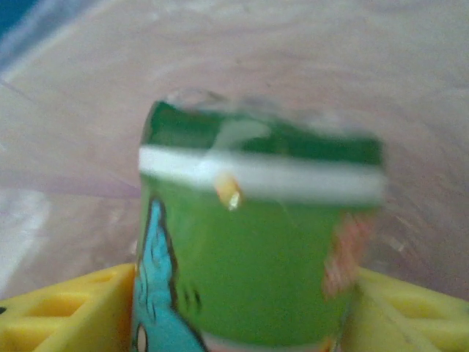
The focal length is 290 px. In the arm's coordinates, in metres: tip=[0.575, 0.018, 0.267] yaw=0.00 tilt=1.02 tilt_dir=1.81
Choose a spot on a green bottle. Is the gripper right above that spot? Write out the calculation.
Green bottle: at (256, 257)
Spot straight below the gripper: (237, 279)
Offset right in the picture ≈ 0.018 m
Offset up in the picture ≈ -0.002 m
Picture right, in the arm's axes = (cos(yaw), sin(yaw)) = (cos(0.00), sin(0.00)) = (1.000, 0.000)
Picture up, in the arm's axes = (-sin(yaw), cos(yaw)) = (0.000, 1.000)
Move = offset right * picture right + offset up * picture up = 0.018 * (1.000, 0.000) + (-0.002) * (0.000, 1.000) = (0.018, -0.002) m
New position = tip + move = (0.575, 0.018) + (0.018, -0.002) = (0.593, 0.016) m
Distance to move = sqrt(0.018^2 + (-0.002)^2) = 0.018 m
Lined up (within 0.02 m)? 0.018 < 0.02, so yes
